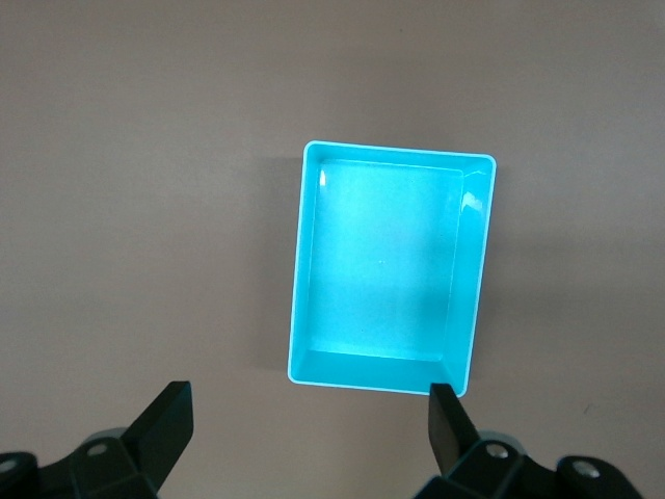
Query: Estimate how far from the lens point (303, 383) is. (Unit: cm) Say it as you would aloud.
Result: Fifty-five centimetres.
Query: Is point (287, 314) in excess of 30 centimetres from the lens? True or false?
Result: True.
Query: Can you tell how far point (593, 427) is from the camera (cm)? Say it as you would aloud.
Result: Sixty-five centimetres.
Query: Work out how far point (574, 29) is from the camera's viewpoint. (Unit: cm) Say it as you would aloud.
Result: Fifty-seven centimetres.
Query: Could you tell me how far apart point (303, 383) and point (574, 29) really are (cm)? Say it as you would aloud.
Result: Sixty-three centimetres.
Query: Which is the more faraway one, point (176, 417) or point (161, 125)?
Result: Point (161, 125).
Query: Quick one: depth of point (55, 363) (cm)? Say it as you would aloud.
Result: Sixty-six centimetres.
